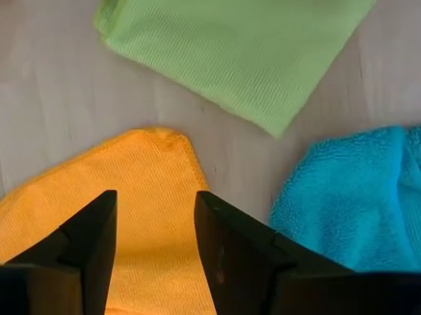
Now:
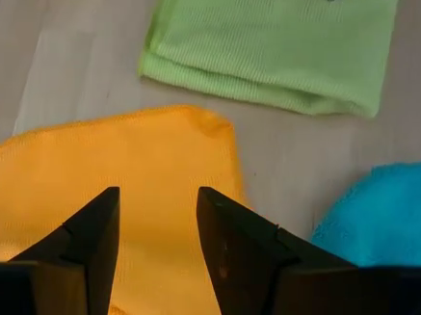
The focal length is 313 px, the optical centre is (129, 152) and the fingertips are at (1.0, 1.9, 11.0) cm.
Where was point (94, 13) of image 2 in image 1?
[28, 52]
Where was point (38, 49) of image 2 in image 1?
out of view
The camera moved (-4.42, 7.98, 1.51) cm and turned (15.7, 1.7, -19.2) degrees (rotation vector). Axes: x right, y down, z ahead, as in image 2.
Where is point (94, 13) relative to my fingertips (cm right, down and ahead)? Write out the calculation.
In image 1: (28, 52)
Lens distortion: small
Without the rotation = (28, 52) rotated by (-15.7, -1.7, 19.2) degrees = (47, 112)
Disparity in y = 112 - 13 = 99 px
Pixels from centre = 112 - 152 = -40 px
Depth = (focal length * move down - pixels from centre * move ahead) / disparity = (313 * 7.98 - (-40) * 1.51) / 99 = (2497.74 - (-60.4)) / 99 = 2558.14 / 99 = 25.8 cm
Right of the camera = (x - centre x) * depth / focal length = (94 - 129) * 25.8 / 313 = -2.9 cm
Down from the camera = (y - centre y) * depth / focal length = (13 - 152) * 25.8 / 313 = -11.5 cm
Offset = (right, down, depth) - fingertips = (-2.9, -11.5, 25.8) - (1.0, 1.9, 11.0) = (-3.9, -13.4, 14.8) cm
Is that point where the fingertips would close? no
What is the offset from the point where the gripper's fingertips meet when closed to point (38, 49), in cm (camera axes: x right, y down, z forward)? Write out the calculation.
In image 1: out of view, so can't triangulate
Depth by eye ~ 25.3 cm
Right of the camera ~ -7.5 cm
Down from the camera ~ -8.4 cm
Offset = (right, down, depth) - fingertips = (-7.5, -8.4, 25.3) - (1.0, 1.9, 11.0) = (-8.5, -10.3, 14.3) cm
Is that point where the fingertips would close? no
